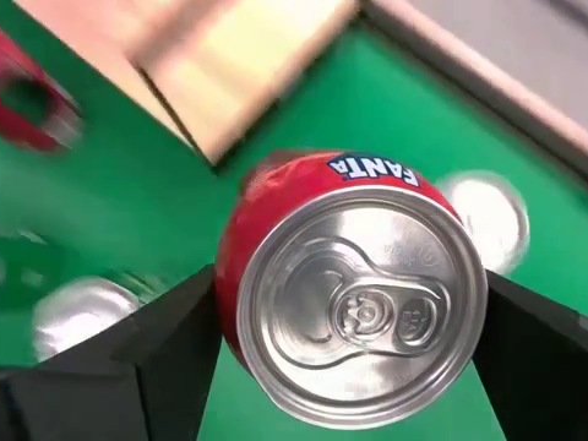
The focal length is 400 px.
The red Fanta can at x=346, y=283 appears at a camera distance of 8.1 cm.
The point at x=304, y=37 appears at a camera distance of 32.9 cm.
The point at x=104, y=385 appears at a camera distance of 5.2 cm.
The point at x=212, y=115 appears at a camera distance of 31.6 cm.
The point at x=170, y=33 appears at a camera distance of 18.3 cm.
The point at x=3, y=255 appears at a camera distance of 27.8 cm.
